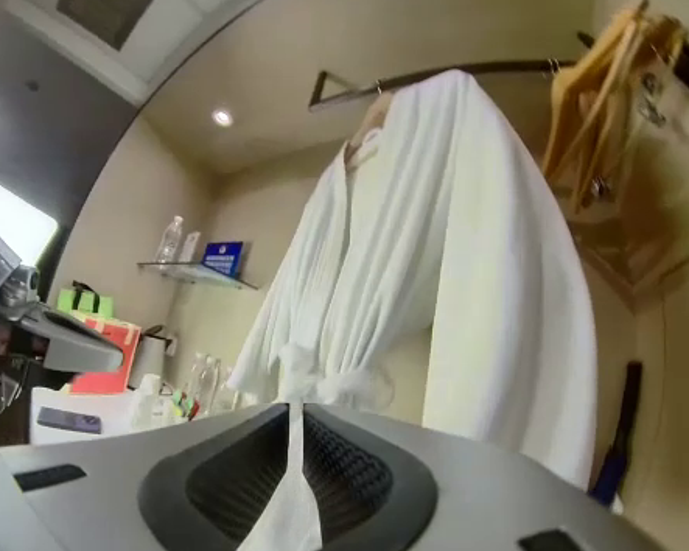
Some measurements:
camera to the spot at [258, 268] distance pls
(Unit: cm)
82.4
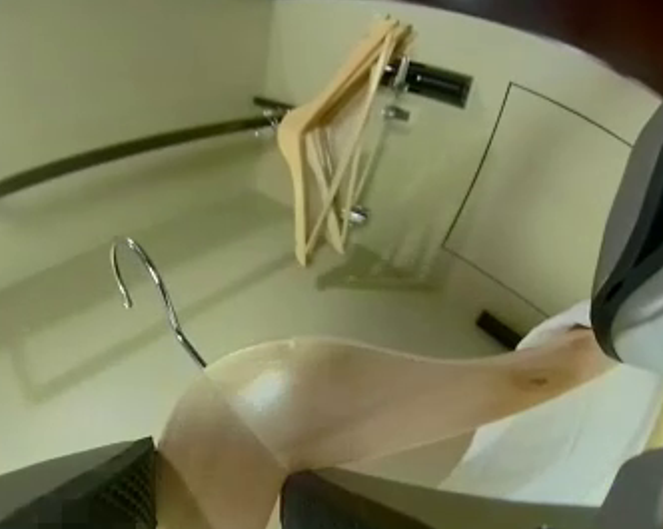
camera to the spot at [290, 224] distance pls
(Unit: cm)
87.0
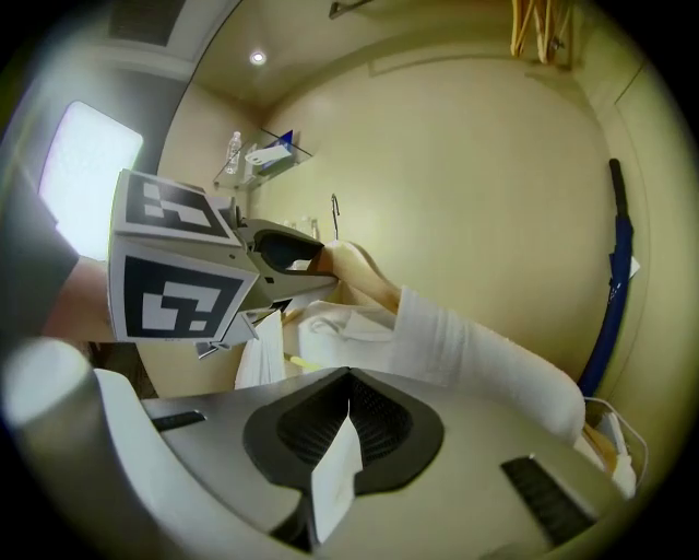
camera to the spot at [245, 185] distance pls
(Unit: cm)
79.4
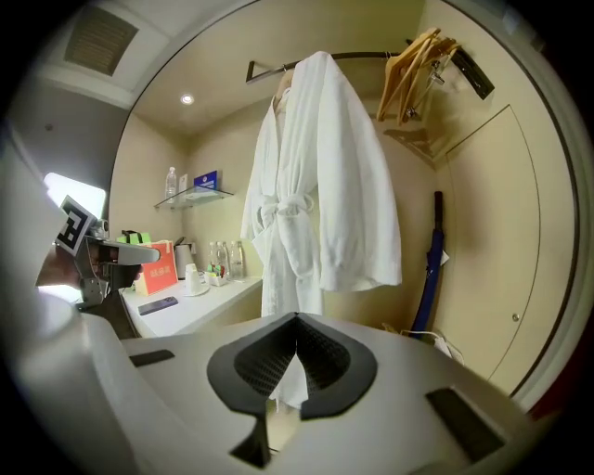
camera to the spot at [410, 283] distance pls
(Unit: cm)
57.9
